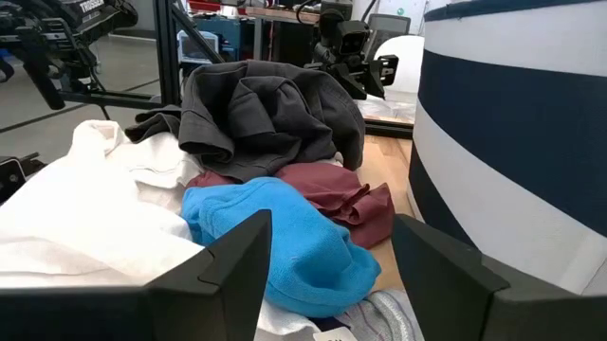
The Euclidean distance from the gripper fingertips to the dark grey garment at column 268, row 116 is 13.6 inches.
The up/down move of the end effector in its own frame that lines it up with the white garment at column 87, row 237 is 3.2 inches down.
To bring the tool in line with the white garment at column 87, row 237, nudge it left.
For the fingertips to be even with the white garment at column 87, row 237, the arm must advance 4.6 inches.
